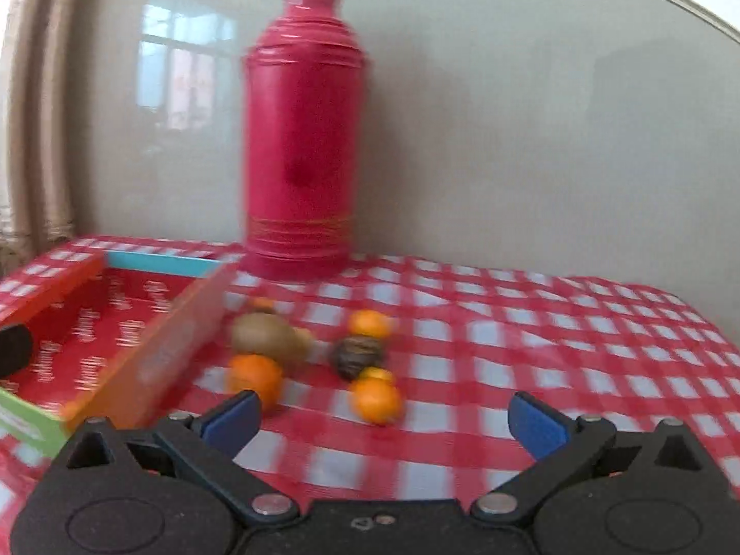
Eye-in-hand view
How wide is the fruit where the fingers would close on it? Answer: 3 centimeters
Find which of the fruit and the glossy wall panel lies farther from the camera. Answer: The glossy wall panel
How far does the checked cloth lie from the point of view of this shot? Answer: 37 centimeters
